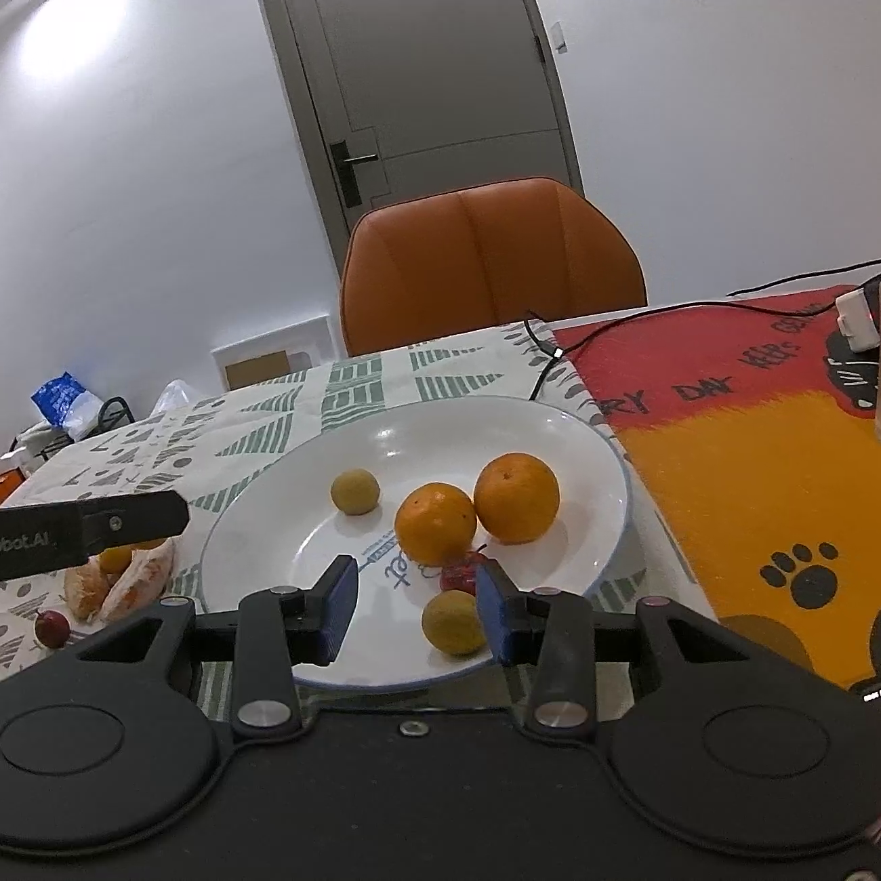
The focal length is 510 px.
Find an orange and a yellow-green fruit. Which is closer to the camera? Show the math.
Orange: pixel (518, 497), depth ≈ 22.1 cm
Yellow-green fruit: pixel (356, 490), depth ≈ 28.4 cm
Depths: 22.1 < 28.4
Closer: orange
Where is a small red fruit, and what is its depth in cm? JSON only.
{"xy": [51, 625], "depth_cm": 24.2}
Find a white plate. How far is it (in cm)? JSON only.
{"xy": [281, 533], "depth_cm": 27.2}
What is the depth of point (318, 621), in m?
0.096
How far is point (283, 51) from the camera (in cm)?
126.7
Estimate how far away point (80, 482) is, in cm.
46.6
